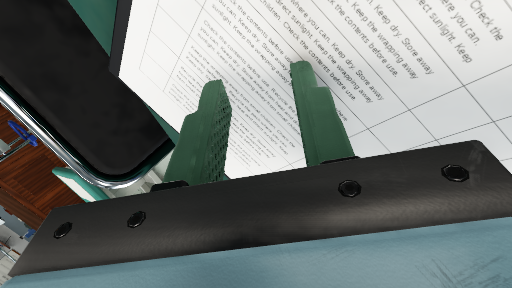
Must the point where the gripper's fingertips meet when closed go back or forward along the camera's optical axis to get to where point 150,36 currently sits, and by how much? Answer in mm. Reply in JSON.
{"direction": "forward", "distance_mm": 40}

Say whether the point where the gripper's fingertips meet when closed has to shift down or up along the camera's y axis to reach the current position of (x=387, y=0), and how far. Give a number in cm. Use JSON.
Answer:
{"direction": "up", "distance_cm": 2.4}

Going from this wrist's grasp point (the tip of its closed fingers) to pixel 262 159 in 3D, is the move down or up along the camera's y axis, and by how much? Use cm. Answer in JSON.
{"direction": "down", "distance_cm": 4.3}

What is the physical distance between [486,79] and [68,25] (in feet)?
1.379

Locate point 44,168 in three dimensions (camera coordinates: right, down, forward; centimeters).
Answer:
(-290.1, 33.6, 380.4)

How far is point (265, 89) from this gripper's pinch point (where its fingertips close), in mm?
20

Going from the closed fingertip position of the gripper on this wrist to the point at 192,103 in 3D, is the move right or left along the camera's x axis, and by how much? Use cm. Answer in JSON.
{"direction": "left", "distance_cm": 5.2}

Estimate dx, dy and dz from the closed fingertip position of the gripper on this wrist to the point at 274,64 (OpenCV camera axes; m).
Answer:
(0.009, -0.013, 0.003)

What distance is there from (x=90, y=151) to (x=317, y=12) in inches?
14.09

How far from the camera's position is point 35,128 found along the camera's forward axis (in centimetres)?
33.2

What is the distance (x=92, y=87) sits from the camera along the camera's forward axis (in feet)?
1.206

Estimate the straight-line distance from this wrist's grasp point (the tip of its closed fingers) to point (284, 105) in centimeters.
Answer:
2.7

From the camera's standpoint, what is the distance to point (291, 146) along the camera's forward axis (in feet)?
0.633

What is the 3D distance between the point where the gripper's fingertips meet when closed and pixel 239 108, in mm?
46

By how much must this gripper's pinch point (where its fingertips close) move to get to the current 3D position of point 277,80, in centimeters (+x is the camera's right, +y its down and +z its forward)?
(1.1, -0.6, 1.0)

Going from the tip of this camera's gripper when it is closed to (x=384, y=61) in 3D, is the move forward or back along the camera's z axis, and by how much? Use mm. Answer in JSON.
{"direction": "back", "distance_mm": 28}

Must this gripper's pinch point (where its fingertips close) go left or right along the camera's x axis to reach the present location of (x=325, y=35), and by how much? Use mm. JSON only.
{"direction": "right", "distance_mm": 30}

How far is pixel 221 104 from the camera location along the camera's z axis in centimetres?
13.5

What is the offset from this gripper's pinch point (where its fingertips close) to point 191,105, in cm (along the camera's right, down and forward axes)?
(-5.3, 0.0, 7.1)

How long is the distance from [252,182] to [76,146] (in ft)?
1.236
